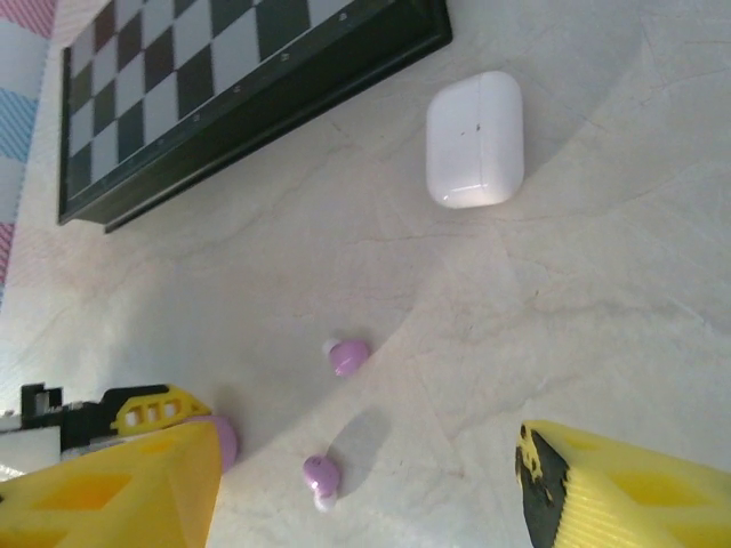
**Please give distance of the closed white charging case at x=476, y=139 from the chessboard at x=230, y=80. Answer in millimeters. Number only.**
160

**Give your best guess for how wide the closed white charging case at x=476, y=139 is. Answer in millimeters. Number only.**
43

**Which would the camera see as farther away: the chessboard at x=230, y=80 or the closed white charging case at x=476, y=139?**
chessboard

